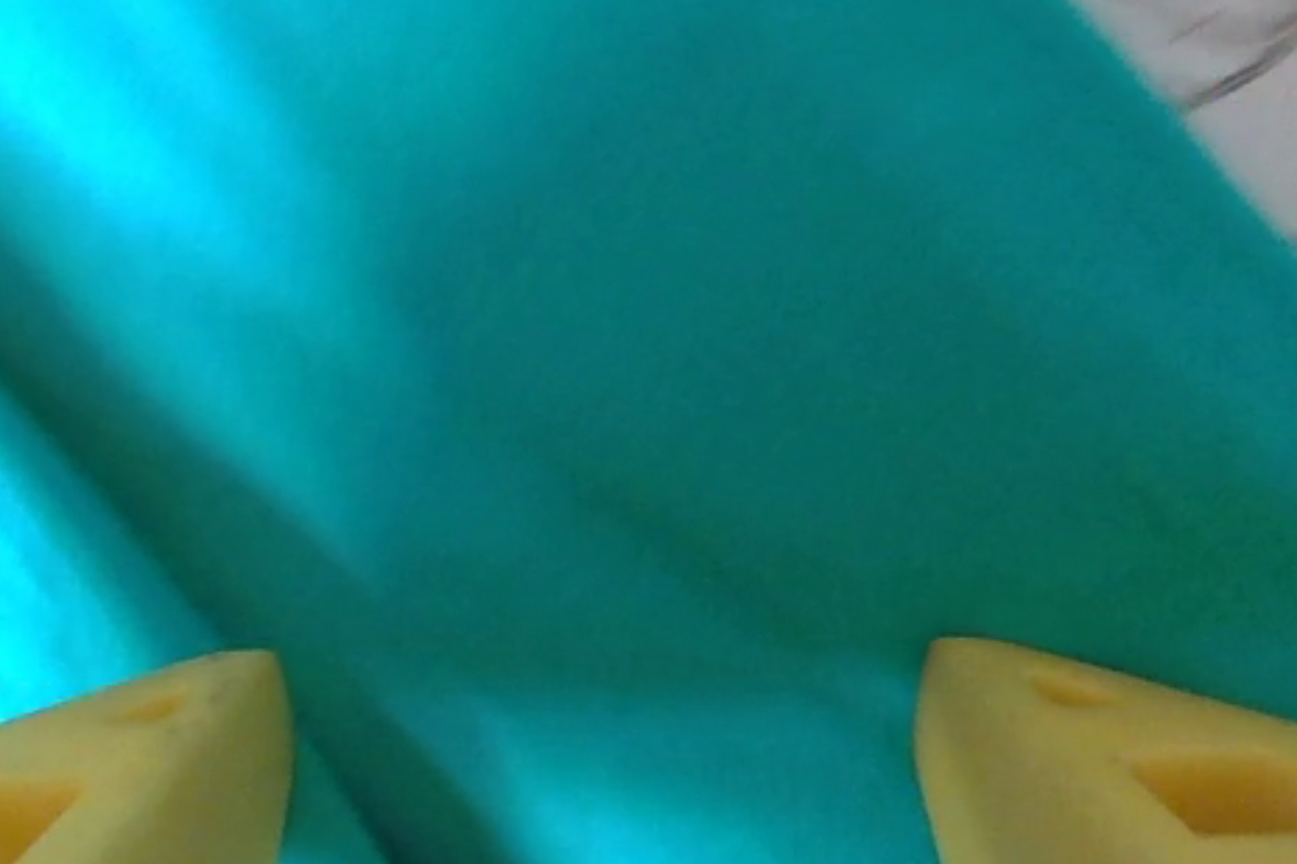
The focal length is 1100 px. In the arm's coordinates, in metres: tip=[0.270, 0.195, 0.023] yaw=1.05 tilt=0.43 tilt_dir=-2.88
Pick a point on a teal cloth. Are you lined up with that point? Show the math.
Teal cloth: at (392, 163)
Where the gripper would land: (631, 659)
Gap right in the picture ~ -0.021 m
Gap up in the picture ~ 0.045 m
Picture right, in the arm's axes = (cos(yaw), sin(yaw)) = (cos(1.05), sin(1.05)) = (0.498, 0.867)
Picture up, in the arm's axes = (-sin(yaw), cos(yaw)) = (-0.867, 0.498)
Move = gap right * picture right + gap up * picture up = -0.021 * (0.498, 0.867) + 0.045 * (-0.867, 0.498) = (-0.049, 0.004) m
New position = tip + move = (0.270, 0.195) + (-0.049, 0.004) = (0.221, 0.199) m
Length of the move = sqrt((-0.049)**2 + 0.004**2) = 0.049 m
Lined up (within 0.02 m)? 0.049 >= 0.02, so no
